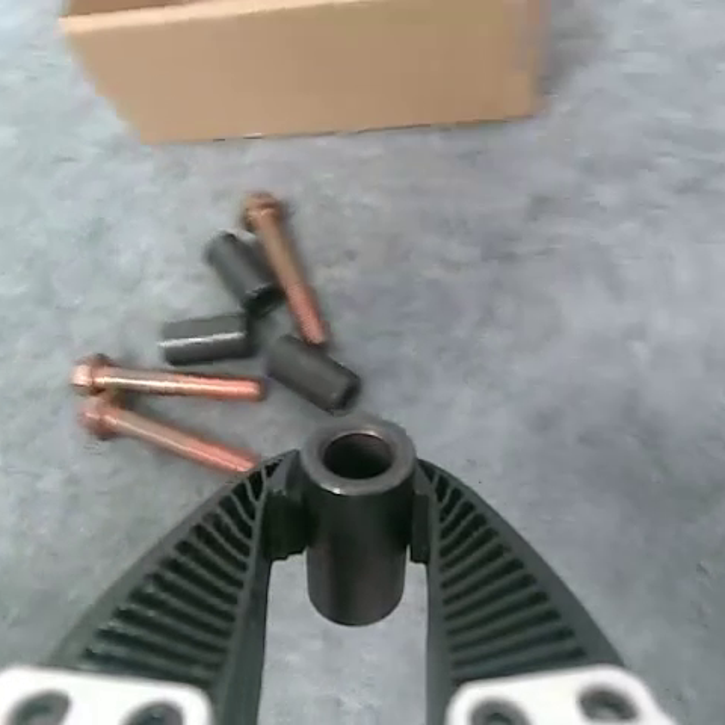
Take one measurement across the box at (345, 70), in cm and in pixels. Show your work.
Real size: about 18.7 cm
Opposite edges: (86, 70), (539, 70)
Size in the image = 539 - 86 = 453 px
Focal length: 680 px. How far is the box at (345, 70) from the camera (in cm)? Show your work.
Depth = focal length * real size / size in the image = 680 * 18.7 / 453 = 28.1 cm
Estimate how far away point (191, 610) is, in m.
0.088
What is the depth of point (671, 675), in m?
0.205
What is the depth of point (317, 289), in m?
0.279
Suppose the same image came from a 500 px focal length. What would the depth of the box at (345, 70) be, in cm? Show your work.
Depth = focal length * real size / size in the image = 500 * 18.7 / 453 = 20.6 cm
